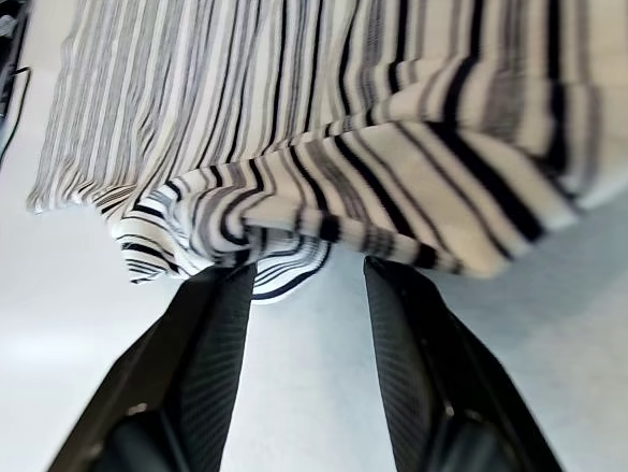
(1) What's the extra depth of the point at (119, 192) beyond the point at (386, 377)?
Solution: 14.8 centimeters
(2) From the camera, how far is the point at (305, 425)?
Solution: 11.4 centimeters
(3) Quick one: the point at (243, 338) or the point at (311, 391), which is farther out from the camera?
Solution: the point at (311, 391)
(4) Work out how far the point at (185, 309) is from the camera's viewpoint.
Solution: 6.7 centimeters
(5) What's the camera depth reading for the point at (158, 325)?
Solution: 6.3 centimeters
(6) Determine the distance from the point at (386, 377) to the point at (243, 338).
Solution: 3.7 centimeters
